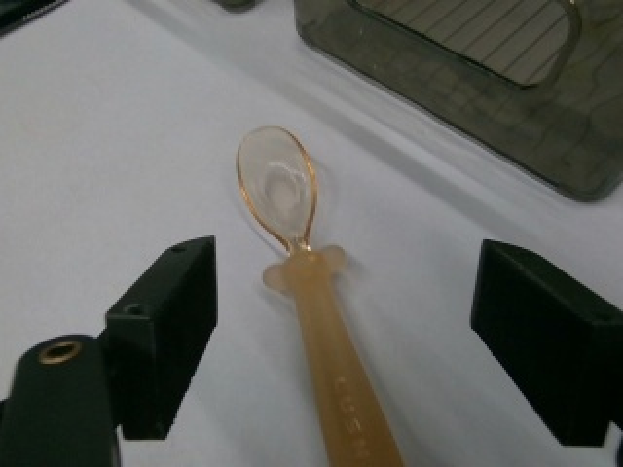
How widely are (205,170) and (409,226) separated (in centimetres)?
8.4

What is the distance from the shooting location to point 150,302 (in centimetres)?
6.7

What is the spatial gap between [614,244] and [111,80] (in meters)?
0.221

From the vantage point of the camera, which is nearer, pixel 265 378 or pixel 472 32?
pixel 265 378

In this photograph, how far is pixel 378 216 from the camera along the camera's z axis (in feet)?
0.501

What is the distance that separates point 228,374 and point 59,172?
0.384 ft

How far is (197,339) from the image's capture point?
0.276 feet

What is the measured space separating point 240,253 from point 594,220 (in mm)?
122

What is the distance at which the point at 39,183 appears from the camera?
175 millimetres

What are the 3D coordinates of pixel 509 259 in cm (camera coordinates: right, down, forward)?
(4.0, 0.5, 8.7)

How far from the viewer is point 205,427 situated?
0.403 feet

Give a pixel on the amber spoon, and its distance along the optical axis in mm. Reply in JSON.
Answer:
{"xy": [306, 283], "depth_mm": 137}

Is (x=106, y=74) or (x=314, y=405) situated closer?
(x=314, y=405)

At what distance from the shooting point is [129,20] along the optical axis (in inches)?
8.93

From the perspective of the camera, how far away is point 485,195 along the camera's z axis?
0.154 m

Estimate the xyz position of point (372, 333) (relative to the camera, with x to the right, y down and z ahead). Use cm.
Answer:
(1.9, 3.1, 13.2)

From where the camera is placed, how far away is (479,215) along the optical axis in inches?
5.89

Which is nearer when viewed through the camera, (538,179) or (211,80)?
(538,179)
